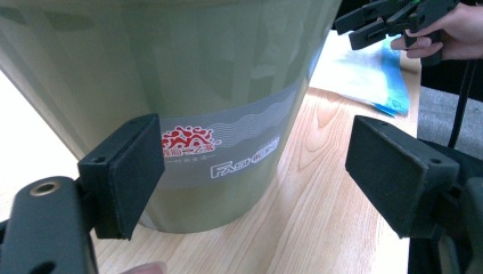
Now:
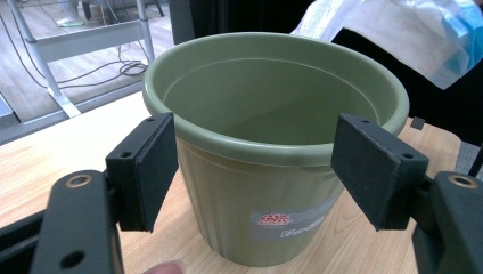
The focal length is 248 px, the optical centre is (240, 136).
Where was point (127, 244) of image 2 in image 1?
out of view
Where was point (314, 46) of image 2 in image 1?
out of view
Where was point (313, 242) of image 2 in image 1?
[273, 185]
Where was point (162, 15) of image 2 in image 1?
out of view
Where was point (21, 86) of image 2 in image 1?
out of view
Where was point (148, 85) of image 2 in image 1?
out of view
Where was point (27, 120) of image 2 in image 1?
out of view
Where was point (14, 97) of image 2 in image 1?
out of view
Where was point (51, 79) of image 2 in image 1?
out of view
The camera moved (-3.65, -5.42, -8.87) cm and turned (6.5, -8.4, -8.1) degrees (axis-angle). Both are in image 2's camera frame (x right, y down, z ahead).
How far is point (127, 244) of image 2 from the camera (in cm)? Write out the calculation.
Same point in image 1: out of view, so can't triangulate
Depth by eye ≈ 29.1 cm
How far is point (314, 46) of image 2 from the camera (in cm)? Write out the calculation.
Same point in image 1: out of view, so can't triangulate
Depth by eye ≈ 28.5 cm
